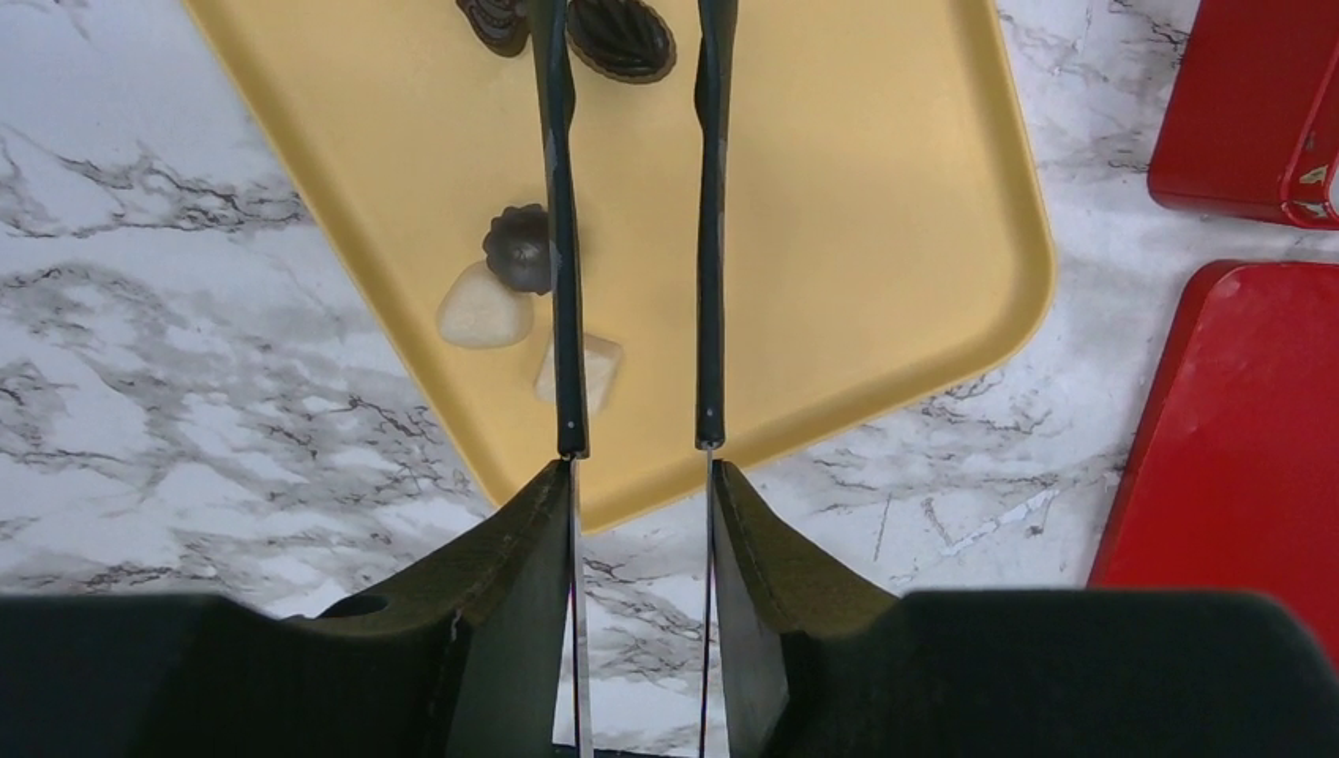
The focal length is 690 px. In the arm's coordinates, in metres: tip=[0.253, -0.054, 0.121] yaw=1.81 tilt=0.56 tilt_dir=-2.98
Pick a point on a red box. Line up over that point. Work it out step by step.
Red box: at (1248, 141)
Spot straight below the gripper: (639, 347)
Gap right in the picture ≈ 0.180 m
Gap up in the picture ≈ 0.071 m
Picture right, in the arm's axes = (cos(yaw), sin(yaw)) = (cos(1.81), sin(1.81)) = (-0.237, 0.972)
Picture up, in the arm's axes = (-sin(yaw), cos(yaw)) = (-0.972, -0.237)
Move = gap right * picture right + gap up * picture up = 0.180 * (-0.237, 0.972) + 0.071 * (-0.972, -0.237) = (-0.112, 0.158) m
Goal = tip + move = (0.253, -0.054) + (-0.112, 0.158) = (0.141, 0.104) m
Distance to move = sqrt((-0.112)^2 + 0.158^2) = 0.194 m
Lined up already (within 0.02 m)? 0.194 >= 0.02, so no
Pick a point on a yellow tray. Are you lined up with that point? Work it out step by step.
Yellow tray: at (889, 259)
Spot straight below the gripper: (639, 347)
Gap right in the picture ≈ 0.089 m
Gap up in the picture ≈ 0.032 m
Picture right, in the arm's axes = (cos(yaw), sin(yaw)) = (cos(1.81), sin(1.81)) = (-0.237, 0.972)
Picture up, in the arm's axes = (-sin(yaw), cos(yaw)) = (-0.972, -0.237)
Move = gap right * picture right + gap up * picture up = 0.089 * (-0.237, 0.972) + 0.032 * (-0.972, -0.237) = (-0.052, 0.079) m
Goal = tip + move = (0.253, -0.054) + (-0.052, 0.079) = (0.201, 0.025) m
Distance to move = sqrt((-0.052)^2 + 0.079^2) = 0.095 m
Lined up (within 0.02 m)? 0.095 >= 0.02, so no
